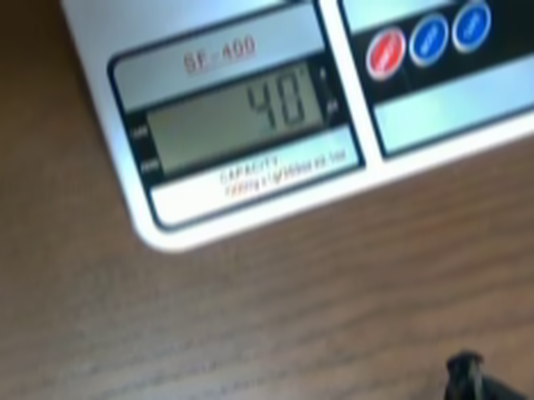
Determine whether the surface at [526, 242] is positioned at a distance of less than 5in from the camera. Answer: no
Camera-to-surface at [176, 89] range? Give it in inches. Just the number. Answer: 8.6
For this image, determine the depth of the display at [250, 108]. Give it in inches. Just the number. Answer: 8.9
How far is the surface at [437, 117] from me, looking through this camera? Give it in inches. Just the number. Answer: 9.5
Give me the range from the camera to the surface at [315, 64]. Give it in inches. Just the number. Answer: 9.0
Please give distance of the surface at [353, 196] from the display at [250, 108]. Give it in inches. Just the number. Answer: 1.9
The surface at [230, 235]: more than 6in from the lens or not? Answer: yes
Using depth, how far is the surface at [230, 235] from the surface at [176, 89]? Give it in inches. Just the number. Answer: 2.1
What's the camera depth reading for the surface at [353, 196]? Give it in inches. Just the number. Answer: 9.9
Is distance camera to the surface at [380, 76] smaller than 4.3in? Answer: no
